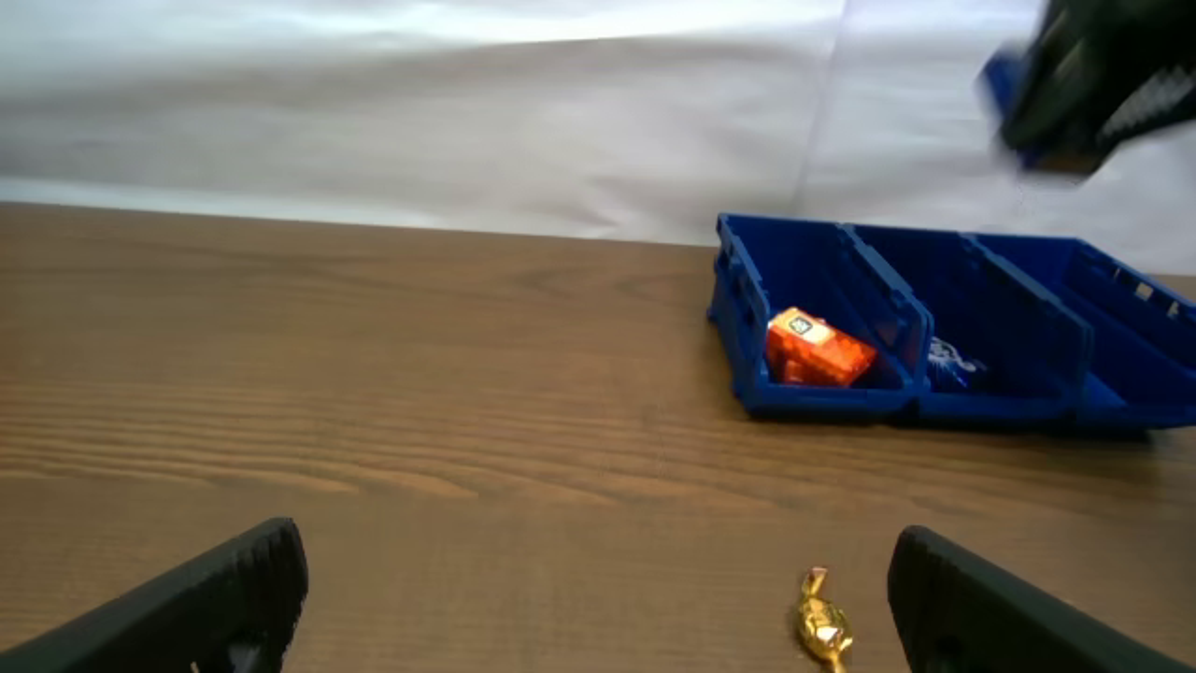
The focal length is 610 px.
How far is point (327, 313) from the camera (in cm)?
46.1
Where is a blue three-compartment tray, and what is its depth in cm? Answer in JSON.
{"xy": [1077, 329], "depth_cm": 35.8}
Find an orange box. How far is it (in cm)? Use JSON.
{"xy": [815, 356], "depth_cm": 38.2}
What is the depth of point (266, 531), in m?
0.092
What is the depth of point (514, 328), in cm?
46.1
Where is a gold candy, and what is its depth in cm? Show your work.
Position in the image: (825, 629)
Edge pixels: (796, 633), (843, 614)
Span in pixels = √((843 - 796)² + (633 - 614)²) = 51 px
Physical span ≈ 2.3 cm
Depth = focal length · physical span / span in pixels = 610 · 2.3 / 51 = 27.5 cm
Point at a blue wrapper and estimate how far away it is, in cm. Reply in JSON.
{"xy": [957, 374], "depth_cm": 40.1}
